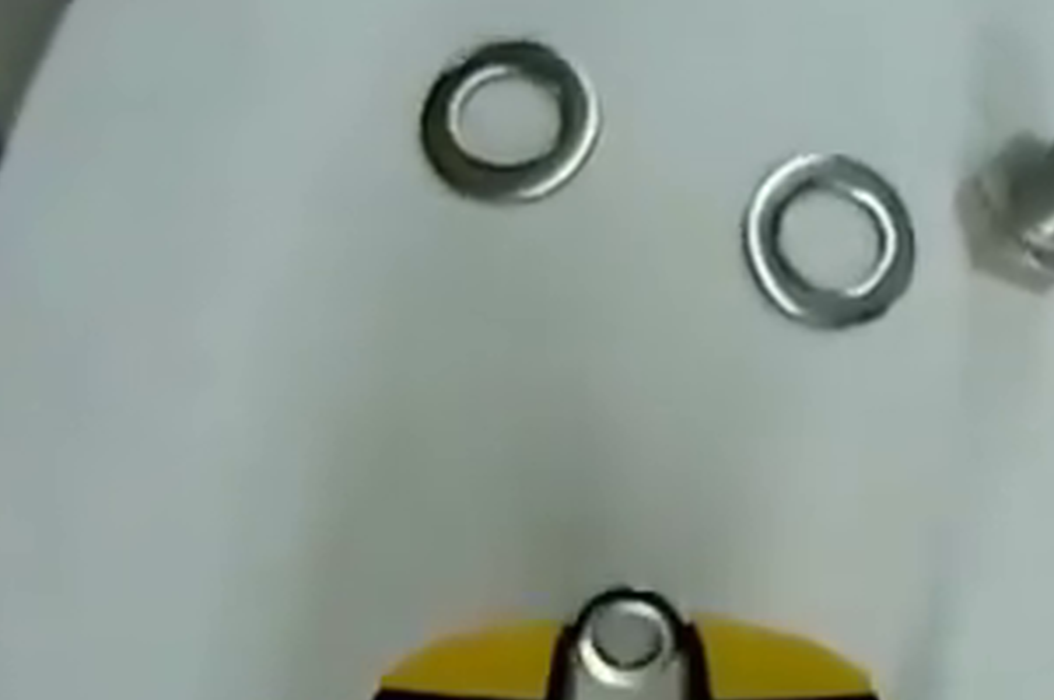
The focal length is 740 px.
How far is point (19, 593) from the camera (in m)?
0.122
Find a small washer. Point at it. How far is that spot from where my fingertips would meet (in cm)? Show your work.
Where the fingertips would meet: pixel (624, 638), depth ≈ 12.5 cm
Small washer: pixel (512, 57), depth ≈ 14.9 cm
Ahead = object depth − fingertip depth = 14.9 − 12.5 = 2.4 cm
Right of the fingertips ≈ -2.3 cm
Down from the fingertips ≈ -11.2 cm
Straight-line distance = √(ahead² + right² + down²) = √(2.4² + (-2.3)² + (-11.2)²) = 11.7 cm
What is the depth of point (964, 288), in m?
0.141
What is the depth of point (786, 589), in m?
0.128
